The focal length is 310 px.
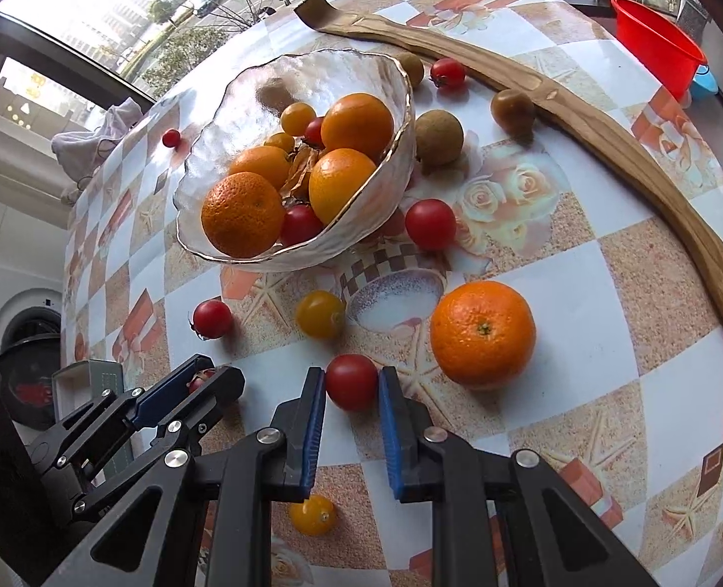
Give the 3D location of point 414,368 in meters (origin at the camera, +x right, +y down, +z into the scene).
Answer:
(0.023, 0.032, 0.127)

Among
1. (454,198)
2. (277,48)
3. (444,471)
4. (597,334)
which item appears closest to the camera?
(444,471)

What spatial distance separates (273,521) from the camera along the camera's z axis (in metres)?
0.134

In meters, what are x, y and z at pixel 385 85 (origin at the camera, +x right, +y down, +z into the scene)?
(0.013, -0.100, 0.122)

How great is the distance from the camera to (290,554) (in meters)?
0.126

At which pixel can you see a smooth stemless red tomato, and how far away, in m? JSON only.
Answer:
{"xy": [352, 381], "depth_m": 0.115}

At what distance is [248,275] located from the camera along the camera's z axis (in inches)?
6.72

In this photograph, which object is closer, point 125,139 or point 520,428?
point 520,428

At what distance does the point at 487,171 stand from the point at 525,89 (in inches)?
2.23

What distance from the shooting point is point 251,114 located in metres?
0.158

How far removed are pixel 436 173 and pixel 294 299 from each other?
0.316 feet

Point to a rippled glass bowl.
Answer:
(382,199)

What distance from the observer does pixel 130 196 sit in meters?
0.271

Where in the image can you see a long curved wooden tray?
[657, 179]

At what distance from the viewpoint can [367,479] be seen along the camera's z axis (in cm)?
12.3

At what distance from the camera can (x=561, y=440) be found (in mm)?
96

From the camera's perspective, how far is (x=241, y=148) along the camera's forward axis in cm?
16.4

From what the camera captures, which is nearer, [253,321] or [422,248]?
[422,248]

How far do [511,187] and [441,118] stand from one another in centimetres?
4.5

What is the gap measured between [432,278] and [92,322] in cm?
38.0
